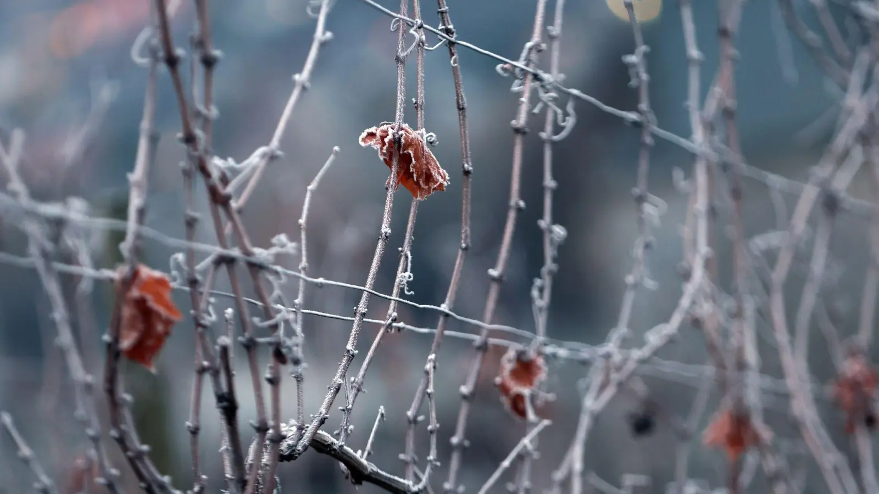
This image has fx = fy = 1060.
(1) what length is the thin twig at [300, 292]
Solution: around 6.6 in
(2) How far does the thin twig at [300, 292] lie from the point of view of this shot?
Solution: around 25.2 in
